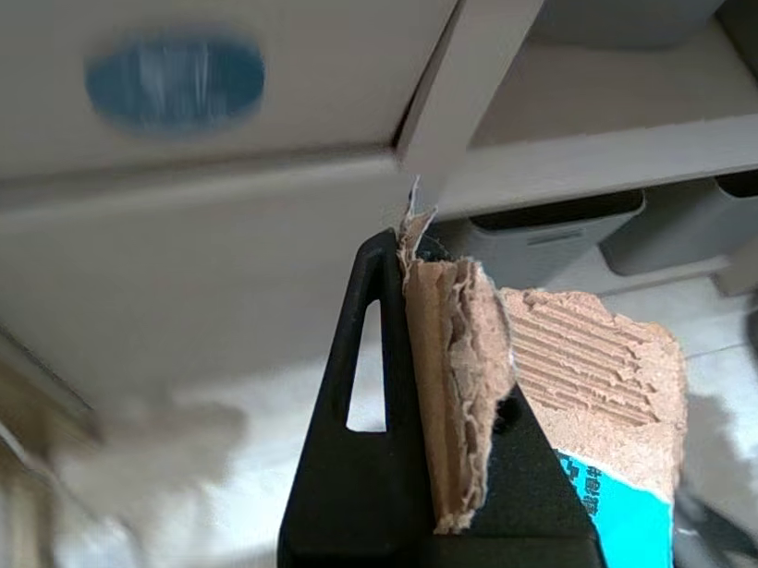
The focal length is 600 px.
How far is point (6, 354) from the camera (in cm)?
57.6
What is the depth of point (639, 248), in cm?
98.6
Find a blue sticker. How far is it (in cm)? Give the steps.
Position in the image: (175, 83)
Endpoints: (86, 86), (263, 81)
Size in pixels = sqrt((263 - 86)**2 + (86 - 81)**2) = 177 px
True size ~ 9.7 cm
Distance = focal length * true size / size in pixels = 600 * 9.7 / 177 = 32.9 cm
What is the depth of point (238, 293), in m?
0.617
